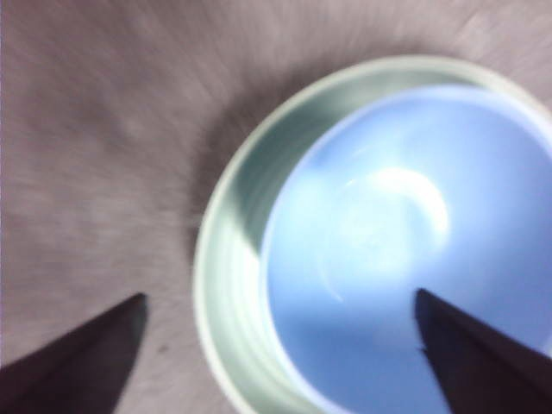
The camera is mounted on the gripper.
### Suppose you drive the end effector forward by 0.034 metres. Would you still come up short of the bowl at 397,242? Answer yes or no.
yes

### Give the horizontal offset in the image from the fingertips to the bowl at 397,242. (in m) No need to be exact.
0.06 metres to the right

